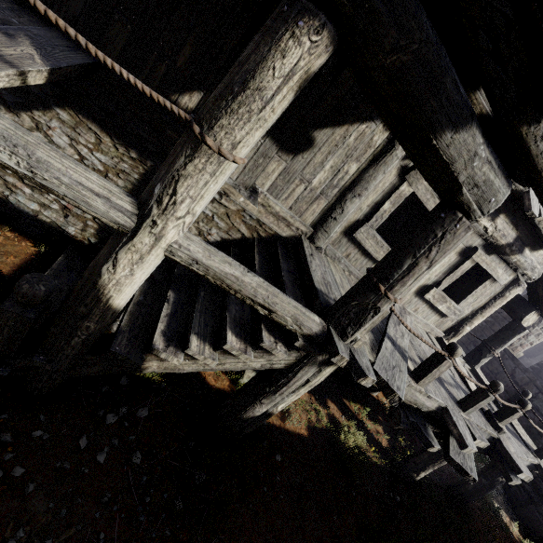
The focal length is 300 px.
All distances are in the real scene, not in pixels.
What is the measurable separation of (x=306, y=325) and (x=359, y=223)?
2.80 m

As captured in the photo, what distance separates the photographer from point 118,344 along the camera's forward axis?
3.06m

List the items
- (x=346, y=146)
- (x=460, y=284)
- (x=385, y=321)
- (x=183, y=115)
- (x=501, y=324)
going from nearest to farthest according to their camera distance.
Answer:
(x=183, y=115), (x=346, y=146), (x=385, y=321), (x=460, y=284), (x=501, y=324)

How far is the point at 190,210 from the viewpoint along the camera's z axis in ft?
7.73

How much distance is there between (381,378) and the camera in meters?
3.55

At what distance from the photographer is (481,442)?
4.69 meters

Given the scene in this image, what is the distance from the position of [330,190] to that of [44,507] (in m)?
5.07

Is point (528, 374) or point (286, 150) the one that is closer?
point (286, 150)

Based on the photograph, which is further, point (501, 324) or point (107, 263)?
point (501, 324)

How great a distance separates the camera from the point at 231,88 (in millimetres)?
1983

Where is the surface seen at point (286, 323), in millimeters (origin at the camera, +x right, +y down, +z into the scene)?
(157, 555, 3190)

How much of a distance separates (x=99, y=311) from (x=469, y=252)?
648cm

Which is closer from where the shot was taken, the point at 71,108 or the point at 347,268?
the point at 71,108

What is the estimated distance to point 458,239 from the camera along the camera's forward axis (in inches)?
118

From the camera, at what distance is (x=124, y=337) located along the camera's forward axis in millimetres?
3157

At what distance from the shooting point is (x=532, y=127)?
226 cm

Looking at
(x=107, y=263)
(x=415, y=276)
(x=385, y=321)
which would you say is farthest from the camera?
(x=385, y=321)

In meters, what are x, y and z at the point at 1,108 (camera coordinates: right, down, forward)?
(-3.31, -2.00, 3.64)

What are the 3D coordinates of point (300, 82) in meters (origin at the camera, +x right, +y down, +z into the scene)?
(0.19, -1.28, 2.00)

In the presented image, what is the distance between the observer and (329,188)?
4809 mm

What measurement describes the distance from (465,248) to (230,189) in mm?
4793

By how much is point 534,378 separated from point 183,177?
48.4 ft

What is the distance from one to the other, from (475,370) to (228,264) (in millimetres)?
8783
